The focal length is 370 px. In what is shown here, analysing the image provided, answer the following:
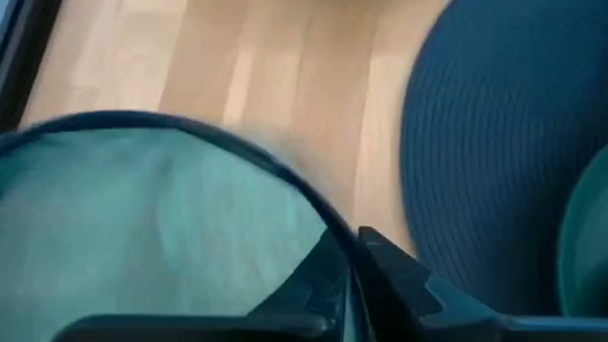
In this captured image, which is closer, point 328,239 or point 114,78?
point 328,239

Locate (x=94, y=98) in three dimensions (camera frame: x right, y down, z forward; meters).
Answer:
(-0.150, -0.052, 0.264)

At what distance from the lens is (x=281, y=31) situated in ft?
0.860

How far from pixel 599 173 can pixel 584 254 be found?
0.161ft

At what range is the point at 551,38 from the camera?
235 mm

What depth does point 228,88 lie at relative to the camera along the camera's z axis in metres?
0.255

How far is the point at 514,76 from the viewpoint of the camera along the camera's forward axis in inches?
9.12

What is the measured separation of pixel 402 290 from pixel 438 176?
0.558ft

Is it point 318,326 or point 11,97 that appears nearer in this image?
point 318,326

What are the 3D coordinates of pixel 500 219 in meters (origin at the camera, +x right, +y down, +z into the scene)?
(0.116, 0.029, 0.212)

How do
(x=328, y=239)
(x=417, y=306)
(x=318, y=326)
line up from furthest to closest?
1. (x=328, y=239)
2. (x=417, y=306)
3. (x=318, y=326)

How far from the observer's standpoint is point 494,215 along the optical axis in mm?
213

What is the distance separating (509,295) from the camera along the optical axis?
20.2 centimetres

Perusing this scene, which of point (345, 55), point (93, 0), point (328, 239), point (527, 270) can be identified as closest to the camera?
point (328, 239)

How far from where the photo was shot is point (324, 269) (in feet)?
0.248

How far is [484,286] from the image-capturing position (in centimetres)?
20.4

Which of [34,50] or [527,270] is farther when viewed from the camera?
[34,50]

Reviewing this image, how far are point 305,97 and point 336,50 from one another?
0.135ft

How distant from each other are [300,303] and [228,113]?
20.5 centimetres

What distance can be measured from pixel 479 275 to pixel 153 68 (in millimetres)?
256

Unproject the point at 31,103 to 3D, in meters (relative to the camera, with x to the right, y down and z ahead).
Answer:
(-0.198, -0.049, 0.268)

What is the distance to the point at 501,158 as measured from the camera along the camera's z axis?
0.220 m

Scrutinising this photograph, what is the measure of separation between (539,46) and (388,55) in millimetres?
98
